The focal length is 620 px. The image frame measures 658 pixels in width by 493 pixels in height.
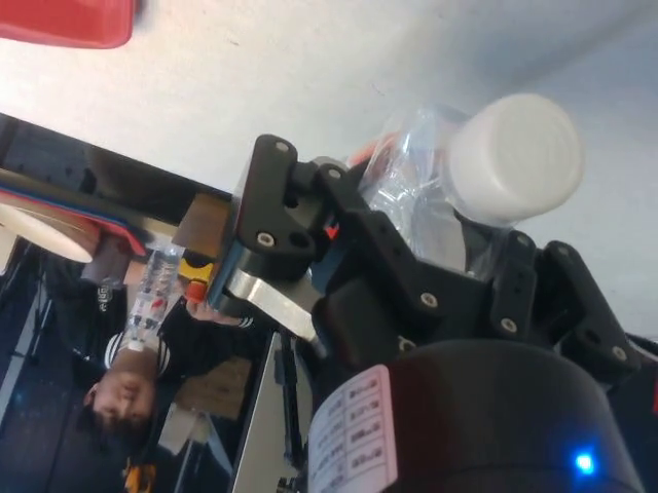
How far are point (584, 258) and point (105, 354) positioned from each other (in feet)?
5.186

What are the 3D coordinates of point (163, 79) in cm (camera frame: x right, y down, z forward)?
(-11.3, -12.1, 42.6)

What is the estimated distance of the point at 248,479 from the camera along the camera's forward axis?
131.0 cm

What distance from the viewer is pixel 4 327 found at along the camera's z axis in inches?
157.61

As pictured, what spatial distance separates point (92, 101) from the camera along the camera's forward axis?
0.496 m

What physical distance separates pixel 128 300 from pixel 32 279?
2.618 m

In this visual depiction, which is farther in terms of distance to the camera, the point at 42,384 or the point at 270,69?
the point at 42,384

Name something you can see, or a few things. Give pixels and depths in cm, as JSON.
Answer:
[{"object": "tray", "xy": [63, 20], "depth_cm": 35.2}]

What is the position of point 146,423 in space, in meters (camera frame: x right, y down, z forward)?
(-0.515, 0.463, 1.755)

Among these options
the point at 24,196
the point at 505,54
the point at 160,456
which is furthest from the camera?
the point at 160,456

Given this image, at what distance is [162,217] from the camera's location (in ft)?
4.126

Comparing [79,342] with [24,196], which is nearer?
[24,196]

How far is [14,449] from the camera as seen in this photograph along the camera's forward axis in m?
4.037

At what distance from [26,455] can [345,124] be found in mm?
4356

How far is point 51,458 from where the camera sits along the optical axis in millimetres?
4094

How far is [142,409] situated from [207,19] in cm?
156.9

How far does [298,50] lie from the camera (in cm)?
34.6

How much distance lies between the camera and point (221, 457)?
3.495 metres
